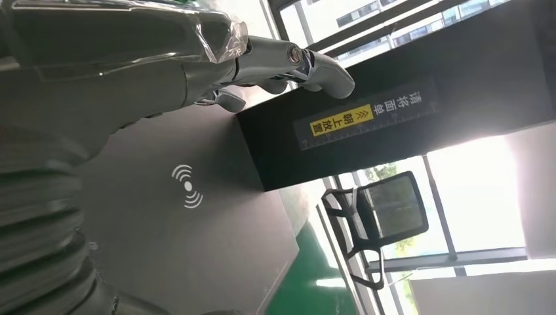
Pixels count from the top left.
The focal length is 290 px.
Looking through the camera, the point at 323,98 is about 37.0 cm away.
